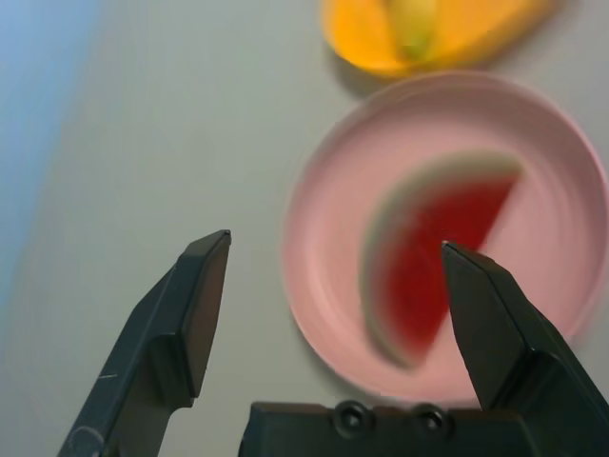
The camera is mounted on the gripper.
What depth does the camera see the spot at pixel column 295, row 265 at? ~0.287 metres.
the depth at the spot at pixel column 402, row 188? ~0.244 metres.
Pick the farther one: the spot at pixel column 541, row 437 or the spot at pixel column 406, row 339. The spot at pixel column 406, row 339.
